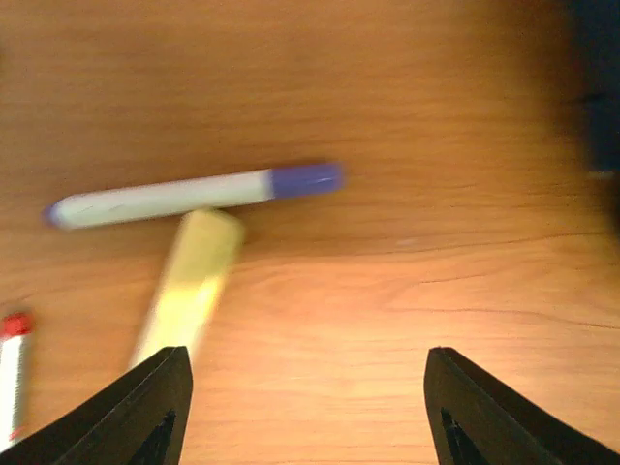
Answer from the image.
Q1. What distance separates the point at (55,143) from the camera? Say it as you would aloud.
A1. Sixteen centimetres

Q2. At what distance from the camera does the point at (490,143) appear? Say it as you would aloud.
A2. Seventeen centimetres

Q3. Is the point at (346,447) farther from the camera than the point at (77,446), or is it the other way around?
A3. The point at (346,447)

